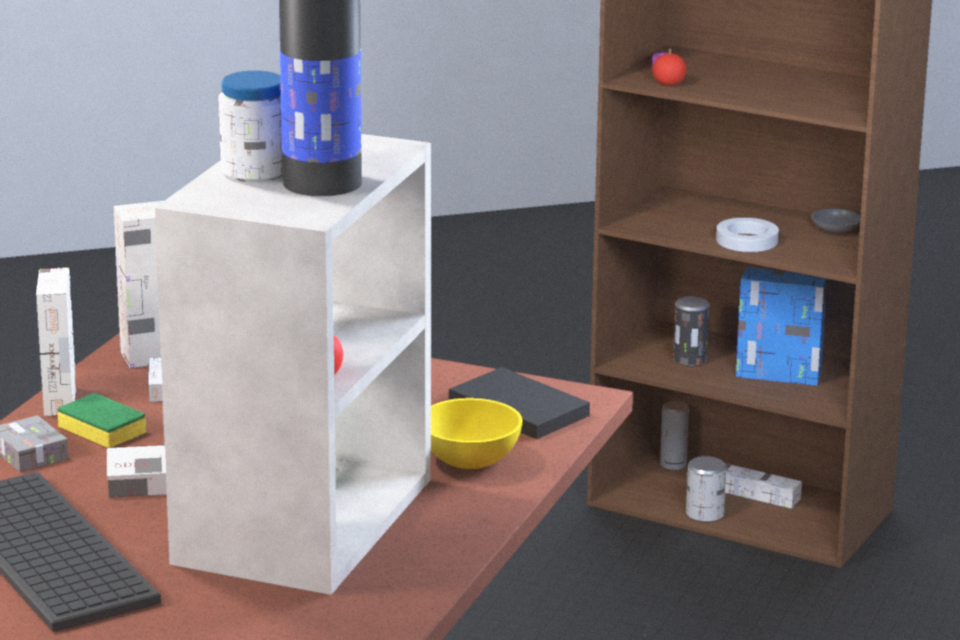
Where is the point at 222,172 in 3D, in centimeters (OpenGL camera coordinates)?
(-29.0, 16.6, -293.3)

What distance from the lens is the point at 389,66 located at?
253.31 inches

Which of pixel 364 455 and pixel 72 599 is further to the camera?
pixel 364 455

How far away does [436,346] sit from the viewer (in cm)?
585.2

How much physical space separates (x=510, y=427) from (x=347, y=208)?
0.538 metres

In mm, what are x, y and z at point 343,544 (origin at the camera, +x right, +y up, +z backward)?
(-158, -259, -3006)

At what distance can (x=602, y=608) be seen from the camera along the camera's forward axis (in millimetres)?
4748

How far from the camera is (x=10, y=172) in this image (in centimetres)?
625.8

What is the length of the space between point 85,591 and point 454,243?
3.601m

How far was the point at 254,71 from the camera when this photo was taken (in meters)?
2.917

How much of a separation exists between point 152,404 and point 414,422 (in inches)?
16.67

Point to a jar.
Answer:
[251, 126]

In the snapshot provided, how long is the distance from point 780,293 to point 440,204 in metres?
1.859

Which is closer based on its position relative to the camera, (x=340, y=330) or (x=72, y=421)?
(x=340, y=330)

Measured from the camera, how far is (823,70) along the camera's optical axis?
487.7cm

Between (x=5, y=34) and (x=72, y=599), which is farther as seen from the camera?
(x=5, y=34)

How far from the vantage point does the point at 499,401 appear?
3.366 meters

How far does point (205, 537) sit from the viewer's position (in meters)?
2.962
